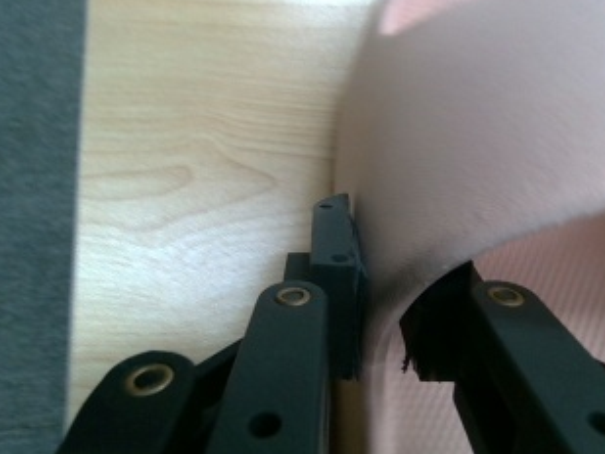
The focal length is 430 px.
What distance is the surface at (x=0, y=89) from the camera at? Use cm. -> I'd estimate 75.7 cm.
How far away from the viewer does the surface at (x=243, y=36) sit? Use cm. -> About 14.3 cm.
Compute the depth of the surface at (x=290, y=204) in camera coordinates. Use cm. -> Looks like 13.1 cm.
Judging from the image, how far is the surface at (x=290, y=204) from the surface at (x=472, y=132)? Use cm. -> Approximately 6.7 cm.
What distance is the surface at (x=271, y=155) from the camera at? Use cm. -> Looks like 13.4 cm.
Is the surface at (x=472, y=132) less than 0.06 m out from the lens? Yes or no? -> No
